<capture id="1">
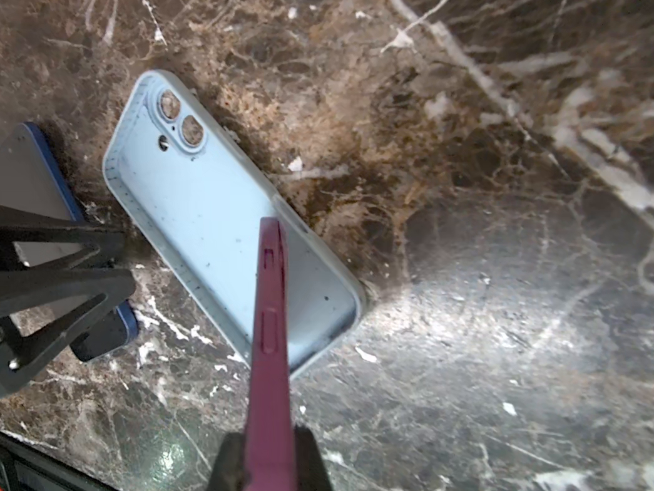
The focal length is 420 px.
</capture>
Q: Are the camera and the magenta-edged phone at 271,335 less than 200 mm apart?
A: Yes.
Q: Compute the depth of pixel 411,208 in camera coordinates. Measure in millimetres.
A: 171
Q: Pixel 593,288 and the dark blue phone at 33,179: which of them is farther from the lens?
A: dark blue phone at 33,179
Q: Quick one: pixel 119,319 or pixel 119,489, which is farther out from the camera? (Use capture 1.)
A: pixel 119,489
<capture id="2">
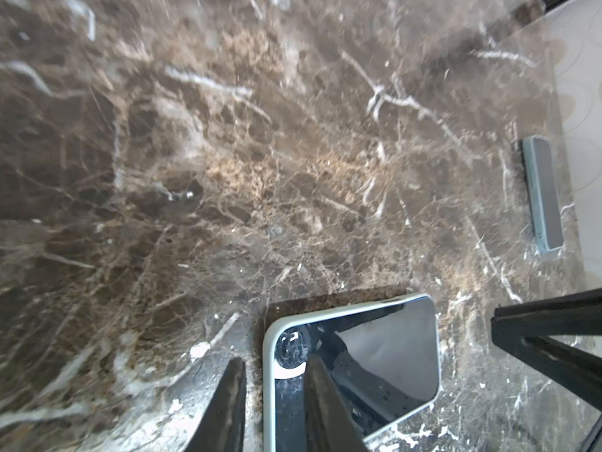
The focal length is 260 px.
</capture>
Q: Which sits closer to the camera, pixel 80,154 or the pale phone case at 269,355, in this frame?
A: pixel 80,154
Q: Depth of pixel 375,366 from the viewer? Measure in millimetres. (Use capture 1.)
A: 197
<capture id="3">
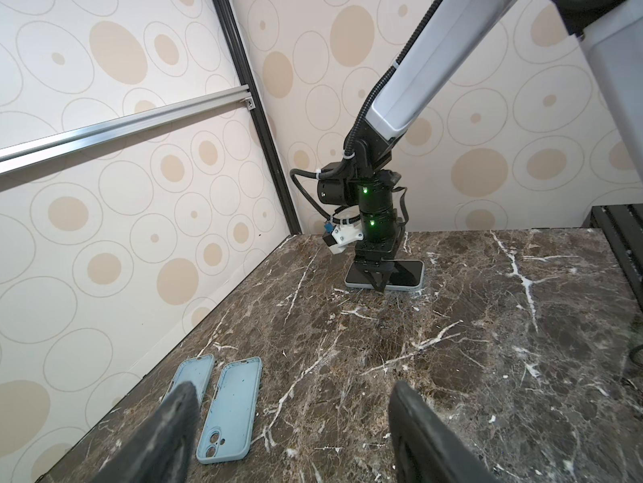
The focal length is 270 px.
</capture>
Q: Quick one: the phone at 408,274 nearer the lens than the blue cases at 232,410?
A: No.
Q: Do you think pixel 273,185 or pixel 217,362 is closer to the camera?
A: pixel 217,362
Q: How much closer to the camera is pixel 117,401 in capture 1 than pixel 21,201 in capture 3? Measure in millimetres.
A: 99
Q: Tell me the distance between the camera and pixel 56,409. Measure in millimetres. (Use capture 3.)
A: 421
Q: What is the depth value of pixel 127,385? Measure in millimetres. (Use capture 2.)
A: 102
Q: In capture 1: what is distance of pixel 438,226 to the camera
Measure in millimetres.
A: 169
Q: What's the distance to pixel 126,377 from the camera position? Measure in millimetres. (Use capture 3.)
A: 516
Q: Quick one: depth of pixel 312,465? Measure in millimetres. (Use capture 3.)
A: 315
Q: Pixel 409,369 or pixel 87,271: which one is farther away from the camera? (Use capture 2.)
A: pixel 409,369
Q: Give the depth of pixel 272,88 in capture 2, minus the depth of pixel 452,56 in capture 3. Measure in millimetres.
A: -153
